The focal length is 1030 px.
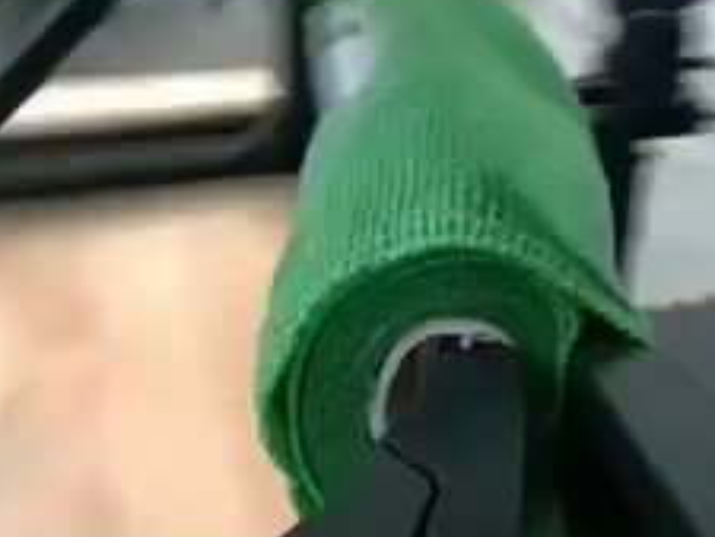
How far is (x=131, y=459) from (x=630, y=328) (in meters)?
0.353

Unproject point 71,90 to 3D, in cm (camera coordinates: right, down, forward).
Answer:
(-18.9, -11.9, 69.2)

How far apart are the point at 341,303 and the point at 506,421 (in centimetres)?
2.6

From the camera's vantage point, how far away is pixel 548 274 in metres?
0.097

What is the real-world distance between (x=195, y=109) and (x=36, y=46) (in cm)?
12.3

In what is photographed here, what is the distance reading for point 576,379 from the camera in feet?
0.288

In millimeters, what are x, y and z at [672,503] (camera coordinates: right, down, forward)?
(20, 15, 66)

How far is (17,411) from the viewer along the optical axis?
0.448 meters

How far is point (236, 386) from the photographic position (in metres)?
0.466

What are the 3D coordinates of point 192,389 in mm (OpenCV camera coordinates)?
(-71, 52, 463)

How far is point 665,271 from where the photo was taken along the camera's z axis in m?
1.962

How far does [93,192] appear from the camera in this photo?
0.613m

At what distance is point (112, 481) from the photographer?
414 mm

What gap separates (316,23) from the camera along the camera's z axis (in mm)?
586

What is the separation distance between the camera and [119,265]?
545 millimetres
